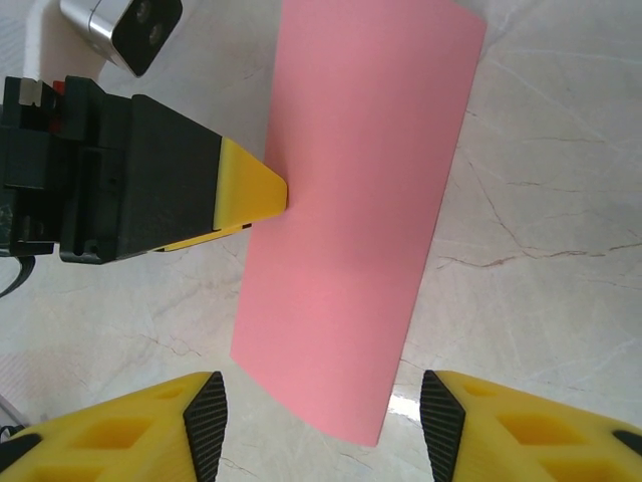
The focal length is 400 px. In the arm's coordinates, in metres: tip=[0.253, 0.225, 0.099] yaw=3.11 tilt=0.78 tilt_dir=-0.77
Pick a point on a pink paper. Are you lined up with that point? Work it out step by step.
Pink paper: pixel (373, 77)
Where the gripper would land, going straight down: (447, 330)
Gap right in the picture ≈ -0.032 m
Gap up in the picture ≈ 0.115 m
Picture right, in the arm's axes = (cos(yaw), sin(yaw)) = (cos(3.11), sin(3.11)) = (-1.000, 0.032)
Picture up, in the arm's axes = (-sin(yaw), cos(yaw)) = (-0.032, -1.000)
Move = gap right * picture right + gap up * picture up = -0.032 * (-1.000, 0.032) + 0.115 * (-0.032, -1.000) = (0.028, -0.116) m
New position = tip + move = (0.253, 0.225) + (0.028, -0.116) = (0.281, 0.109) m
Length of the move = sqrt(0.028^2 + (-0.116)^2) = 0.119 m
Lined up (within 0.02 m)? 0.119 >= 0.02, so no
